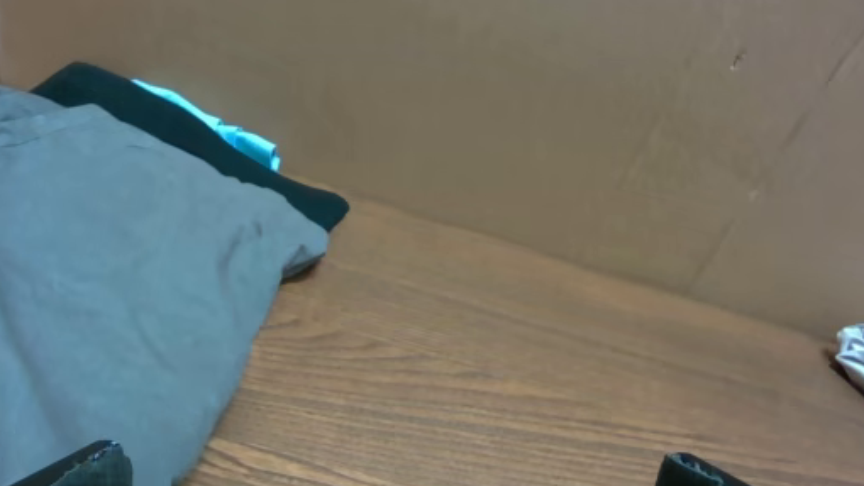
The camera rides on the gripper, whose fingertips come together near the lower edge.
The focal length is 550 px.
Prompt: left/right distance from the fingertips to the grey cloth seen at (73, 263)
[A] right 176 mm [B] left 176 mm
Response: B

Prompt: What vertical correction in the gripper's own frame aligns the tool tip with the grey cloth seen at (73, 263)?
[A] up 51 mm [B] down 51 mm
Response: B

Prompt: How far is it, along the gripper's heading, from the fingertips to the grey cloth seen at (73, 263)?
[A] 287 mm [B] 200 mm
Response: B

